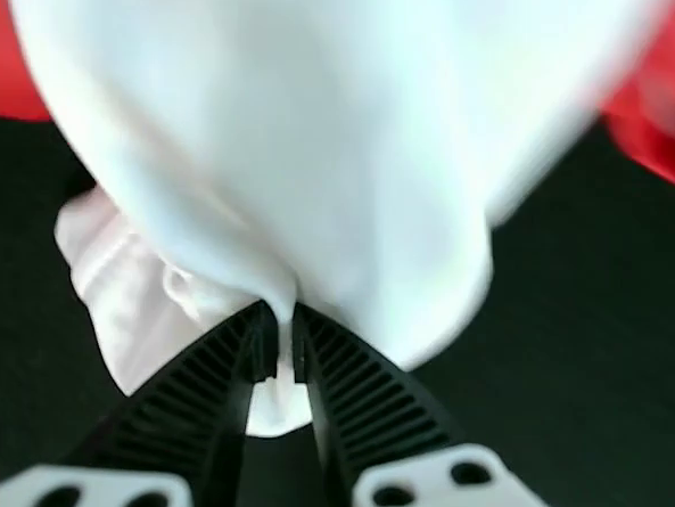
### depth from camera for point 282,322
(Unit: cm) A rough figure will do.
15

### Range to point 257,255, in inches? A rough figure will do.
6

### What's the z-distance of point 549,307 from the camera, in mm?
166

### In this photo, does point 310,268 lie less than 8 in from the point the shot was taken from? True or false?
true

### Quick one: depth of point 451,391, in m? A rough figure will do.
0.18

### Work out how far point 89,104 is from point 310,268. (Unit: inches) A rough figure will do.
3

